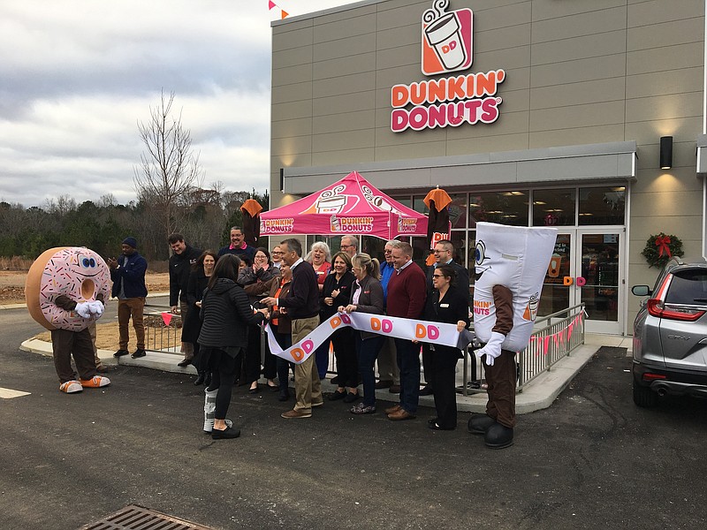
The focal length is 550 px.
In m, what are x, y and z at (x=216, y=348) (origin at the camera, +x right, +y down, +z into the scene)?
(-1.39, 0.84, 5.54)

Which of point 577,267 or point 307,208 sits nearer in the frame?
point 307,208

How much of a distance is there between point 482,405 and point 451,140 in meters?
9.50

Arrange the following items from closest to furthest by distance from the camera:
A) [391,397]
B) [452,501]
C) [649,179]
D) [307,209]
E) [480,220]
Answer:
[452,501], [391,397], [307,209], [649,179], [480,220]

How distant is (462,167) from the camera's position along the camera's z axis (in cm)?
1374

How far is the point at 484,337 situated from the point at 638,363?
6.53ft

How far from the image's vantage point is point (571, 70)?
1295cm

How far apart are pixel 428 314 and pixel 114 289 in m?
5.56

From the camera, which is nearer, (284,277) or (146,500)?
(146,500)

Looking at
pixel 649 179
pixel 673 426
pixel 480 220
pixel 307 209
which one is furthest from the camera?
pixel 480 220

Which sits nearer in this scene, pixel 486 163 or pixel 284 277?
pixel 284 277

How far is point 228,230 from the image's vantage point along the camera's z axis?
29.8 metres

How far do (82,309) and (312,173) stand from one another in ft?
31.2

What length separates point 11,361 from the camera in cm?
988

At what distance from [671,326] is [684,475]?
1.65 m

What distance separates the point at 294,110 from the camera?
16906 millimetres

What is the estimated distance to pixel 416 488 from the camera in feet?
14.2

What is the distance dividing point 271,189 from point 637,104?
34.0 ft

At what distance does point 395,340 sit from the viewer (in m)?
6.64

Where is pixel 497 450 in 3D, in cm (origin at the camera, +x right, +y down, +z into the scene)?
(137, 176, 522)

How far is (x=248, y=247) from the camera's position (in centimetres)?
912

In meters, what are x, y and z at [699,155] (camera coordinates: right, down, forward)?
(6.99, -2.22, 11.08)

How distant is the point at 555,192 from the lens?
43.8 feet
